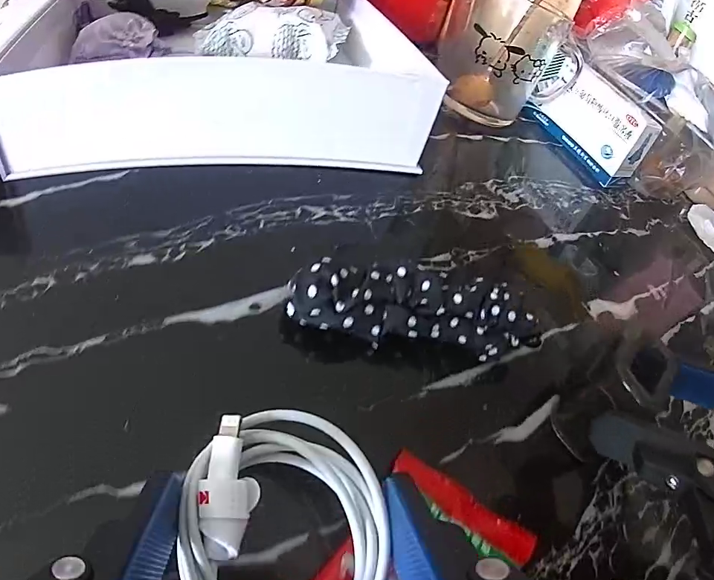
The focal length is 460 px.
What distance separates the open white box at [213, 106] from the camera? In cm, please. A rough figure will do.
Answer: about 19 cm
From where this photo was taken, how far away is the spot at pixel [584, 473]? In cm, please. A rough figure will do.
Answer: about 16 cm
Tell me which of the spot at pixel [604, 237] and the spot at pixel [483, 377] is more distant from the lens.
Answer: the spot at pixel [604, 237]
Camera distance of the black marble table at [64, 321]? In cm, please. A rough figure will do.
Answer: about 14 cm
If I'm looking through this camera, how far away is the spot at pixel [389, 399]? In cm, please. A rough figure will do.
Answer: about 16 cm
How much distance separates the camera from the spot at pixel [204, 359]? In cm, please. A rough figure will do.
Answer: about 15 cm
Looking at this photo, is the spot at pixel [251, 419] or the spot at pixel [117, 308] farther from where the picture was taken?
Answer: the spot at pixel [117, 308]
